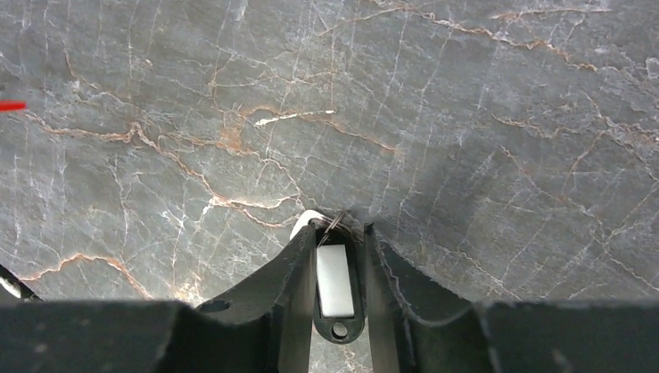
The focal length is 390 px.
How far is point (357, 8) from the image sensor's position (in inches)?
5.48

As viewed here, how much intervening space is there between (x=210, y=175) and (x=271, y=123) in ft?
0.117

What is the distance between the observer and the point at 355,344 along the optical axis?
0.535ft

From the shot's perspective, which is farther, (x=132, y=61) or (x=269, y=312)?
(x=132, y=61)

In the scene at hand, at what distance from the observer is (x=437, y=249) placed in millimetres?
147

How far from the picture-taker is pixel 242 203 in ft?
0.540

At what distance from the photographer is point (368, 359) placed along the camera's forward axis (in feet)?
0.534

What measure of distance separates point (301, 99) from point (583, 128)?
0.101 m

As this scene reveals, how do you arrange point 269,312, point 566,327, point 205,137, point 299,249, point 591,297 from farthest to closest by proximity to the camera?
point 205,137 > point 591,297 > point 299,249 > point 269,312 > point 566,327

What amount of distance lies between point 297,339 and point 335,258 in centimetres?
6.9

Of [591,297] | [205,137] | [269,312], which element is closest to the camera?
[269,312]

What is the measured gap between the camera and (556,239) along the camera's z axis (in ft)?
0.445

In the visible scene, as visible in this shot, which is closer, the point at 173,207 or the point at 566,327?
the point at 566,327

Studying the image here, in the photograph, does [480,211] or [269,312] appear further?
[480,211]

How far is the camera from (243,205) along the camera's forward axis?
0.164 m

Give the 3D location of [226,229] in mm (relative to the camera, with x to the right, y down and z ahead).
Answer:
(-44, 19, 168)

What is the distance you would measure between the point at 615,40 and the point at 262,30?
12.2 cm

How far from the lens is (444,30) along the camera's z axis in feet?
0.437

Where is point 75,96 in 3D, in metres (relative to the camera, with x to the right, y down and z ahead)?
(-0.114, -0.040, 0.176)

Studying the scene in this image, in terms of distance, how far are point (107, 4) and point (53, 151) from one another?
73 millimetres

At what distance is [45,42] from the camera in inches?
6.88

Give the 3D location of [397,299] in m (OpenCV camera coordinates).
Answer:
(0.014, 0.023, 0.077)

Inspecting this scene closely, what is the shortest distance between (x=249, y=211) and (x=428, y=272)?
78 mm
